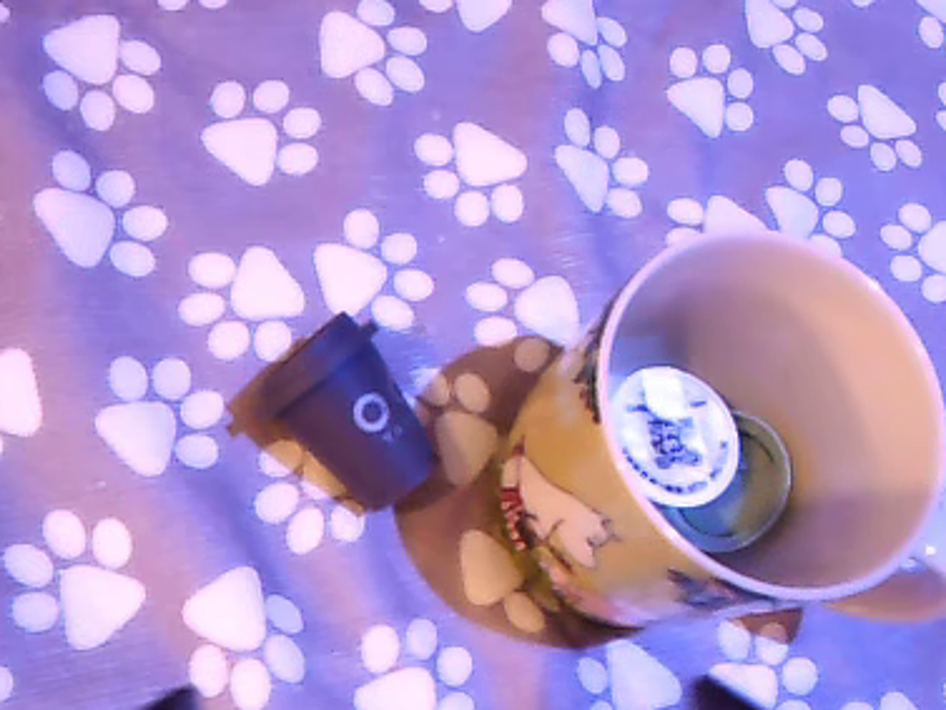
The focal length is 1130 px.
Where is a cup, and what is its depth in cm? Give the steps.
Location: (774, 319)
Opposite edges: (511, 433), (945, 425)
Size in pixels = √((945 - 511)² + (433 - 425)²) = 434 px
Actual size ≈ 9.5 cm
Distance from the camera = focal length × actual size / size in pixels = 1130 × 9.5 / 434 = 24.7 cm
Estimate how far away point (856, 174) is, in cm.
36.4
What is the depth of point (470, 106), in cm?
33.0
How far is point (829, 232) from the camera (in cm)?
35.5
